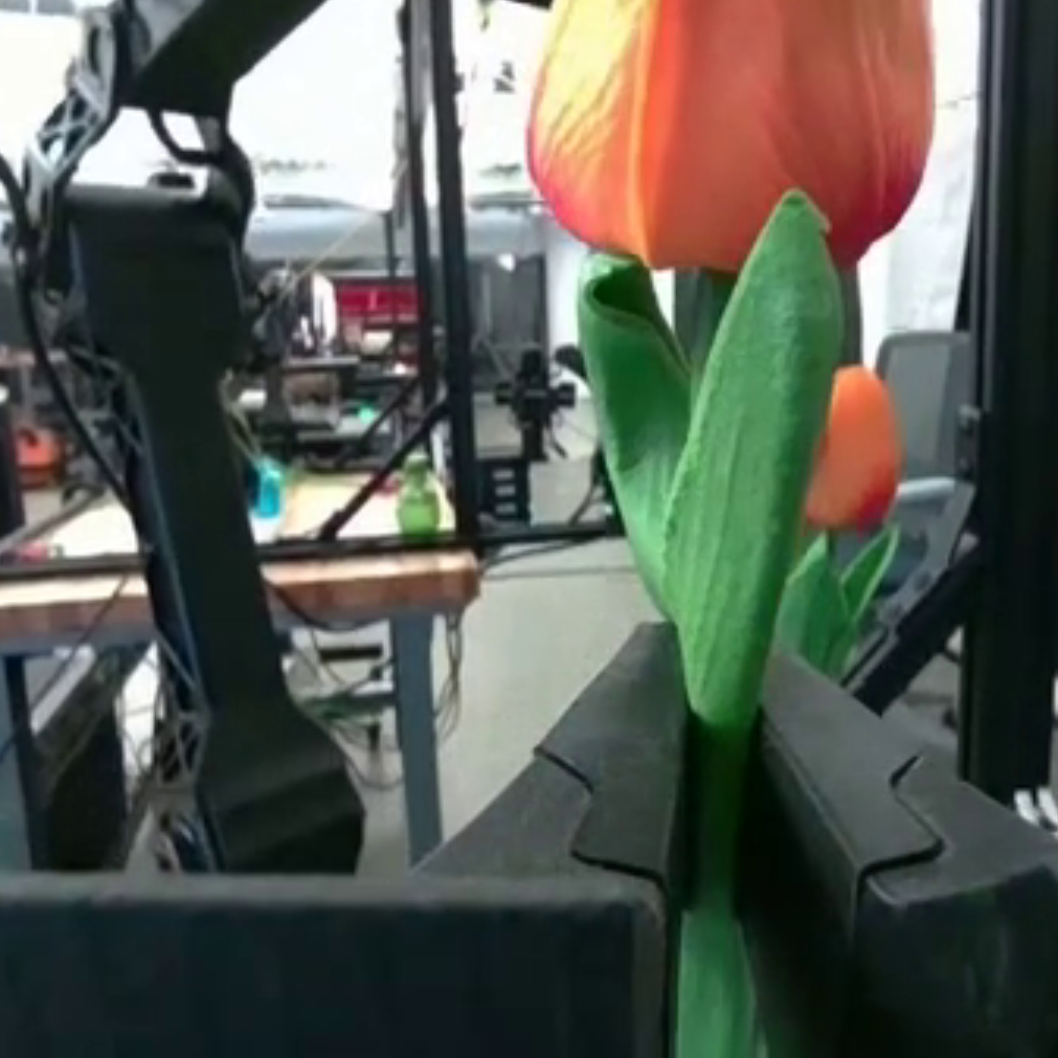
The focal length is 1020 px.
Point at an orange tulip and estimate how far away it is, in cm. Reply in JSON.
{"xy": [852, 488], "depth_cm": 28.1}
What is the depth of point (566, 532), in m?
1.611
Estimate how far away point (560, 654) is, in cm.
348.6
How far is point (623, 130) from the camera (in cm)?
9.1
